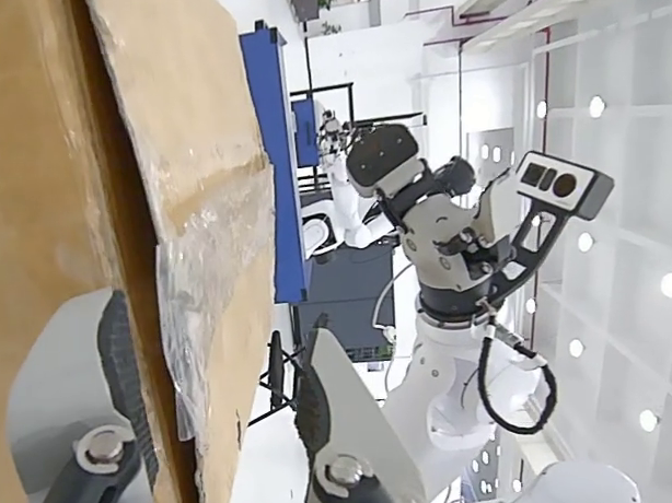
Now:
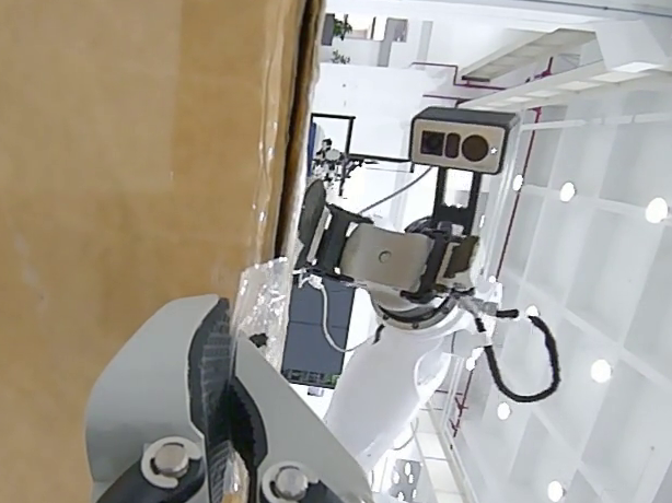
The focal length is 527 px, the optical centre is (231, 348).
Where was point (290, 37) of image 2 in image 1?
[59, 14]
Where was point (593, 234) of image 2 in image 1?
[634, 144]
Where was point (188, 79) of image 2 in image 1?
out of view
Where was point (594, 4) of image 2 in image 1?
out of view
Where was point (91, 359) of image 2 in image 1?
out of view
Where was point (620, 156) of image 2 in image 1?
[644, 57]
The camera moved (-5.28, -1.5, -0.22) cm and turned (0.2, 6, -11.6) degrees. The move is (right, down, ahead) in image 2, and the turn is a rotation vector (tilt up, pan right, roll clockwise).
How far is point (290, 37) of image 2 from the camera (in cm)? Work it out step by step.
In image 1: (59, 14)
Lens distortion: too large to triangulate
Estimated depth ≈ 12.4 cm
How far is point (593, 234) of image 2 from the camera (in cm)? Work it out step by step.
In image 1: (634, 144)
Lens distortion: too large to triangulate
Estimated depth ≈ 540.1 cm
